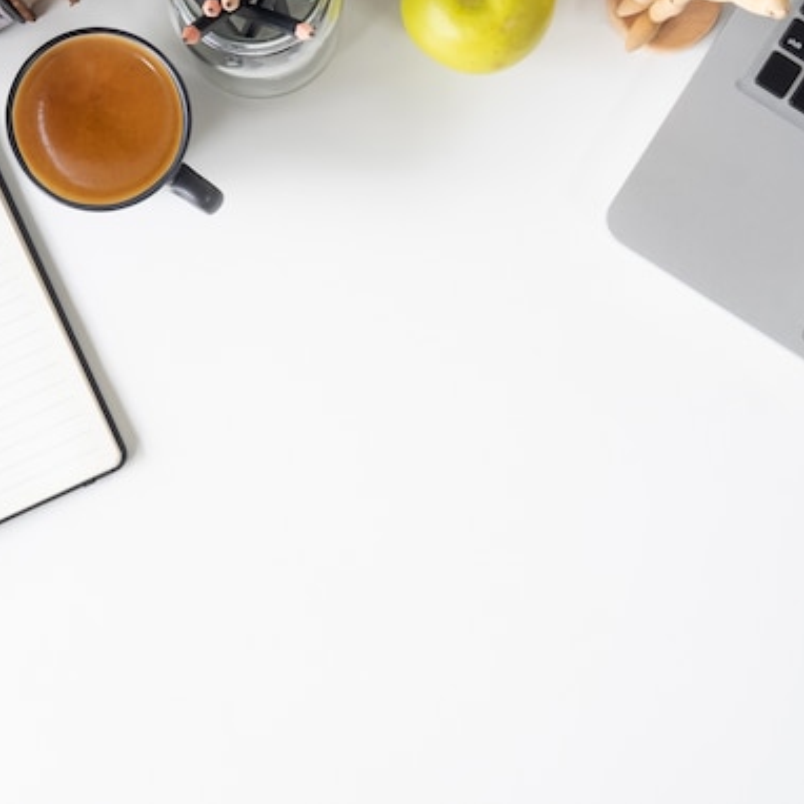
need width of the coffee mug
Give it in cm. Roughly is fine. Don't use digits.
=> Eight centimetres
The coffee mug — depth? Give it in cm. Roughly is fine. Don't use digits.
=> Eighty-three centimetres
